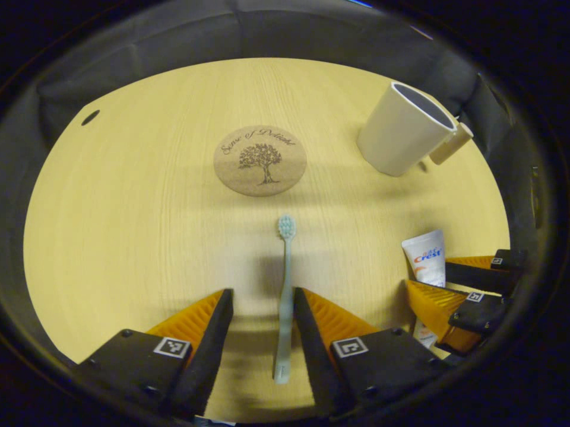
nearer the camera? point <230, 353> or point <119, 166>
point <230, 353>
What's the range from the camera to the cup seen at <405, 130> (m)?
0.128
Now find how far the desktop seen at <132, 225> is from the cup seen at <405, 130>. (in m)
0.282
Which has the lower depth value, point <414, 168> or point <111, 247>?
point <111, 247>
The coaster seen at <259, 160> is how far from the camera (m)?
0.176
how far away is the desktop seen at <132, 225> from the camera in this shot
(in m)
0.143
